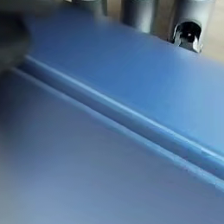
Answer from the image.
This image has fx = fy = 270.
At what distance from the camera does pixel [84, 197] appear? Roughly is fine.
9 centimeters

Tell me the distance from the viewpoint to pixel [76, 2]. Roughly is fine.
11 centimeters

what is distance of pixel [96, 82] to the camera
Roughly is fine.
8 centimeters

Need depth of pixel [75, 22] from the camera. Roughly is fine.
9 centimeters

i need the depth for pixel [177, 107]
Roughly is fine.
8 centimeters

